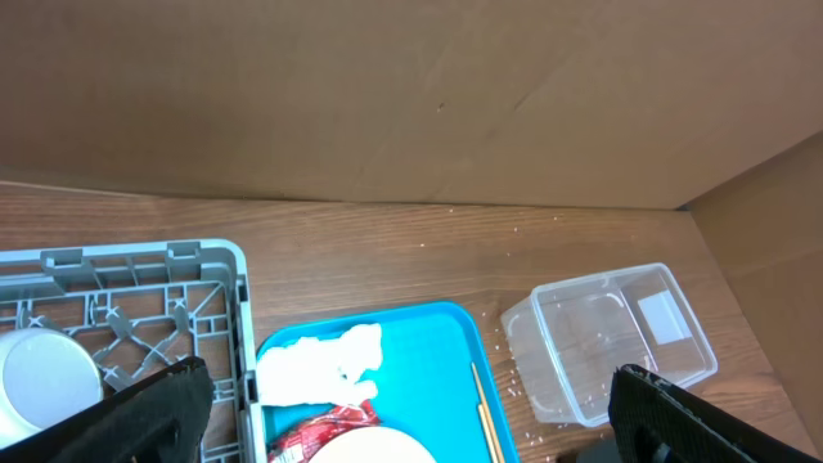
Query: What do the fingertips have to move, sideways, up/down and forward/back, to reach the red wrapper?
(A) left 103 mm / down 322 mm / forward 242 mm (B) left 103 mm / up 322 mm / forward 242 mm (C) right 103 mm / down 322 mm / forward 242 mm (D) right 103 mm / up 322 mm / forward 242 mm
Result: A
